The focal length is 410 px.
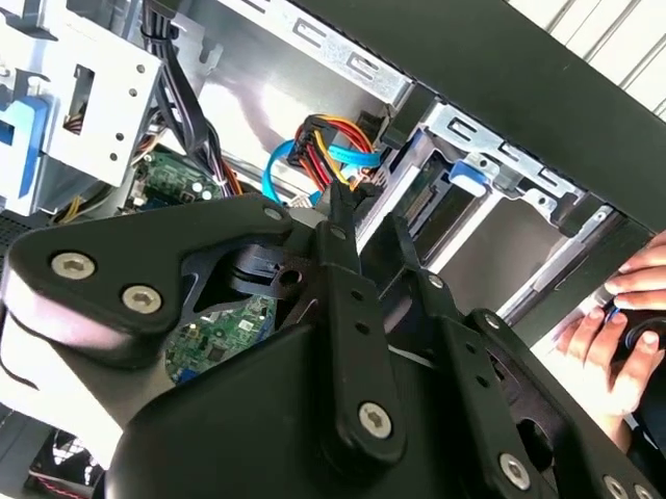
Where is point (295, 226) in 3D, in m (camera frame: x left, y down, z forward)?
(0.011, -0.006, 0.120)

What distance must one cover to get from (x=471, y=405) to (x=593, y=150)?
0.136 metres

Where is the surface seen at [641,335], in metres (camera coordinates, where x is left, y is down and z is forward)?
(-0.288, 0.082, 0.378)

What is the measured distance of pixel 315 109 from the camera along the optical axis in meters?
0.325

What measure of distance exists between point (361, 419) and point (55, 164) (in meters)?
0.199

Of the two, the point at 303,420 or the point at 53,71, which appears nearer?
the point at 303,420

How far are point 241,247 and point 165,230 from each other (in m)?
0.020

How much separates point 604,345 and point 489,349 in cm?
35.9

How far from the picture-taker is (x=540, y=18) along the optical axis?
297 millimetres

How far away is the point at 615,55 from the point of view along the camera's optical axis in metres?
0.311

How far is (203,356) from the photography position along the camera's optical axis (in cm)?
44.1

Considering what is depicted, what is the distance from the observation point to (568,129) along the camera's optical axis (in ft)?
0.524

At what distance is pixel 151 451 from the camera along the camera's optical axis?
5.3cm

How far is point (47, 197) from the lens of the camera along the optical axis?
201 millimetres

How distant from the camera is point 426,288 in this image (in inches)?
4.87

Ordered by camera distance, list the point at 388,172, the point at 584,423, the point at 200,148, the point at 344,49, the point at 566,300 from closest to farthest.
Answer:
the point at 584,423
the point at 344,49
the point at 566,300
the point at 388,172
the point at 200,148

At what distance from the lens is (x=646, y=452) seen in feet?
1.621

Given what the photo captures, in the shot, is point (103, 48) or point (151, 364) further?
point (103, 48)

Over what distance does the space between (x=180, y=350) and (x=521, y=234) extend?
35.4 cm

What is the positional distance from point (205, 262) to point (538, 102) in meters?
0.137

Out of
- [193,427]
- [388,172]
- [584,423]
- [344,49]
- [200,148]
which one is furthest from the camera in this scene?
[200,148]

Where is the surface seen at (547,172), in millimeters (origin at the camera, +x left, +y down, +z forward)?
(-92, -32, 173)

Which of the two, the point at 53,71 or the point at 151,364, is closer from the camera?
the point at 151,364
